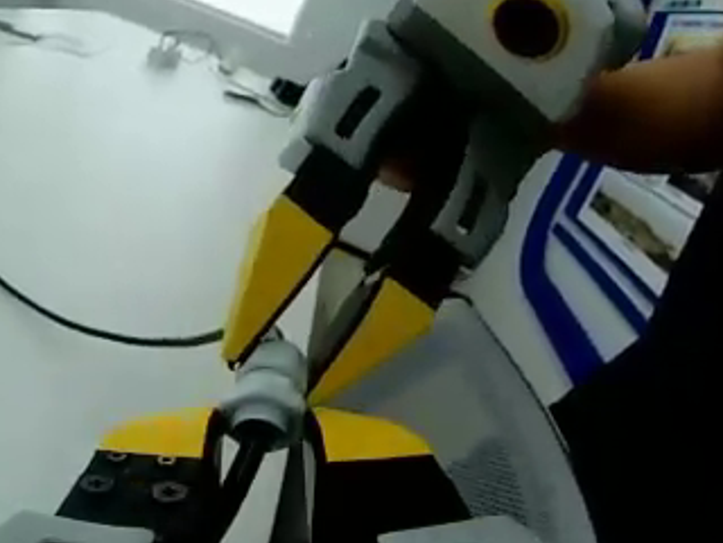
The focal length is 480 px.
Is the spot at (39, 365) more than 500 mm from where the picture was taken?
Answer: no
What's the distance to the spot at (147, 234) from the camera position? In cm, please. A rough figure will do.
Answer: 51
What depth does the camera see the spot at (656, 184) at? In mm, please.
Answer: 1601
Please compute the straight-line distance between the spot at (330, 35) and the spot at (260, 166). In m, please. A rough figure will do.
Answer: 1.55
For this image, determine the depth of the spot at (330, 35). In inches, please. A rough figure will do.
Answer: 84
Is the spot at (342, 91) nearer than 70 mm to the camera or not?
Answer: no
